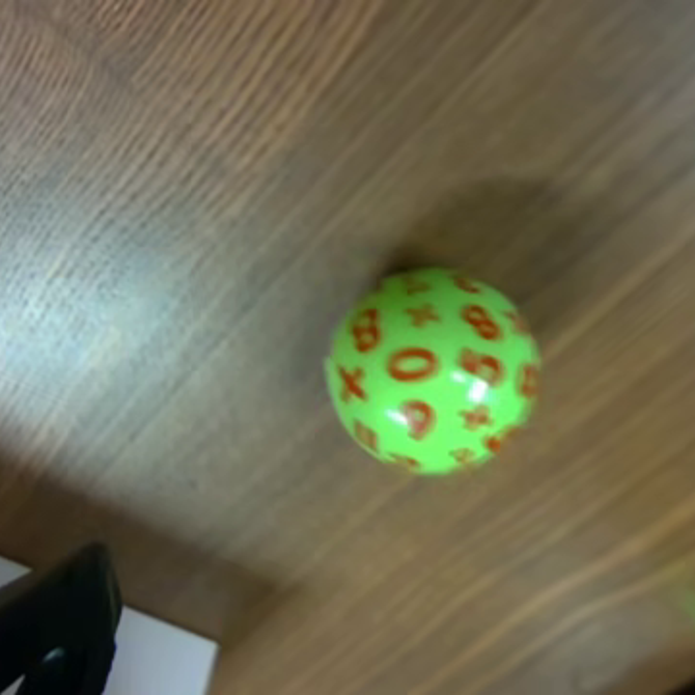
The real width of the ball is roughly 6 centimeters.
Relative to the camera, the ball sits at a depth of 17 centimeters.
